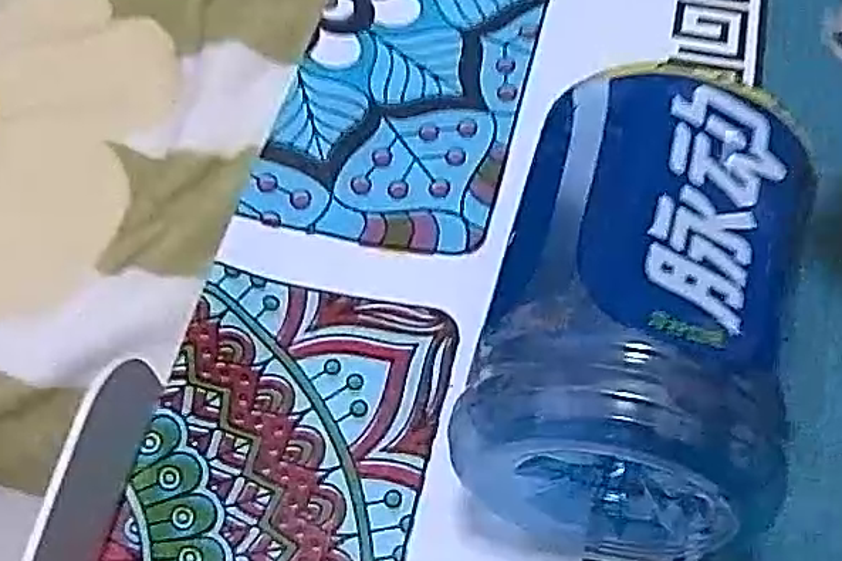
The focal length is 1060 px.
Give me the width of the blue label located at (x=666, y=195), please. Give it in centimetres. Round it. Number only.
6

I want to know how far the blue label located at (x=666, y=195) is from the camera. Give it in centimetres. Round it. Number only.
20

